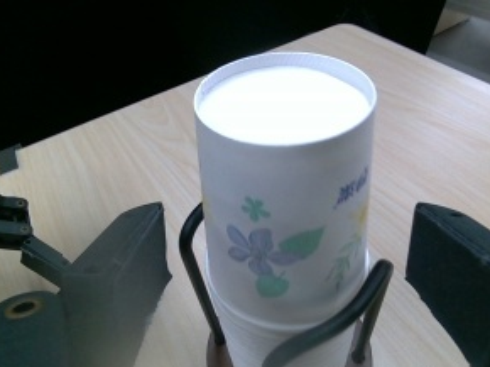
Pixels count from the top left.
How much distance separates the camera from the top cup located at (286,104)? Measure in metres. Somewhere near 0.116 metres.
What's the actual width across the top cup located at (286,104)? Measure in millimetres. Just about 55 millimetres.
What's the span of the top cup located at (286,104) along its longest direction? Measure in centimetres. 10.1 centimetres, roughly.
